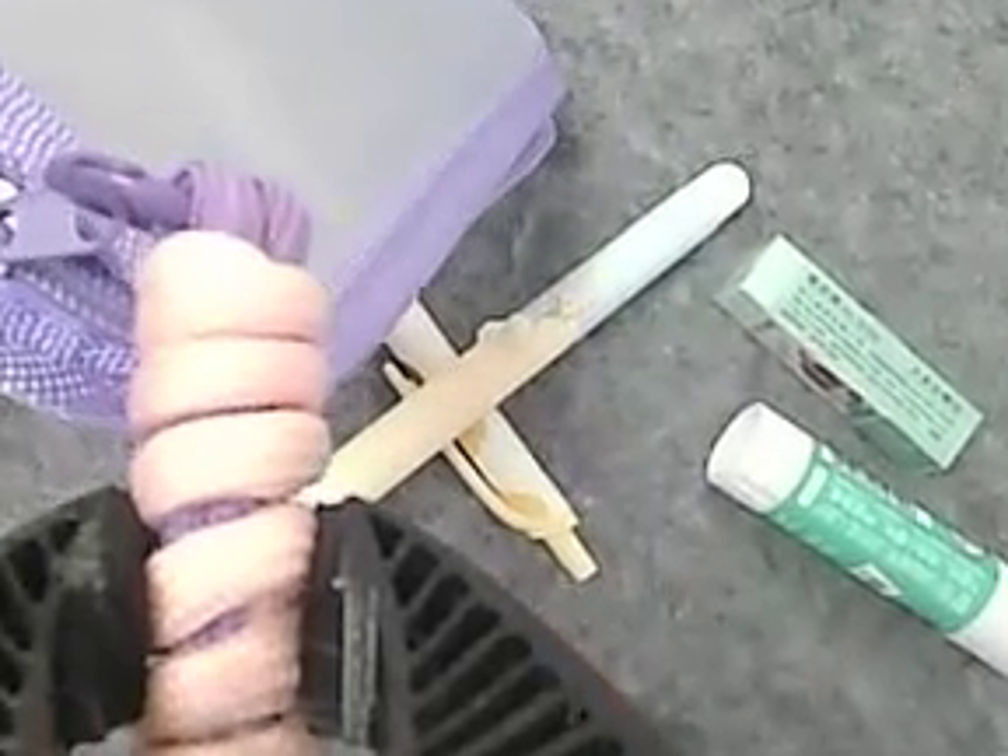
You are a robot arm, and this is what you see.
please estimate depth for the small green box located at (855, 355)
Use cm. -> 33.7 cm.
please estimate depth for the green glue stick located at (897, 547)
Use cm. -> 32.3 cm.
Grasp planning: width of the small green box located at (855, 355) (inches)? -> Best guess: 0.8 in.
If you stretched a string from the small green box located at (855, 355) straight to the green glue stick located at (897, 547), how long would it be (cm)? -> Somewhere around 4.1 cm.
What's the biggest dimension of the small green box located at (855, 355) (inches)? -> 2.4 in.
